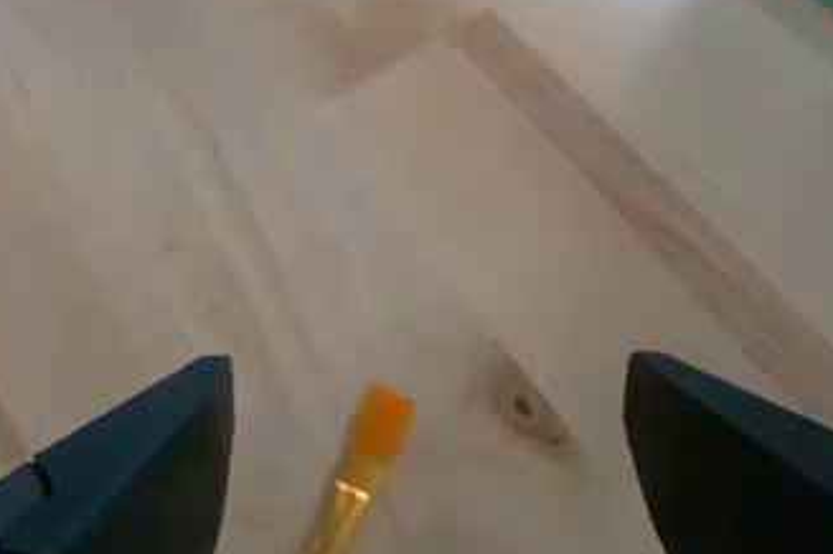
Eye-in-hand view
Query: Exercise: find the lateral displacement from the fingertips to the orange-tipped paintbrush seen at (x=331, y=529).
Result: left by 1.6 centimeters
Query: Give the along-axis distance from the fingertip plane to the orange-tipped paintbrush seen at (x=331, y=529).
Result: about 0.6 centimeters
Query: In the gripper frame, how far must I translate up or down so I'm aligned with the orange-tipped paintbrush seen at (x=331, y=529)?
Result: down by 2.7 centimeters
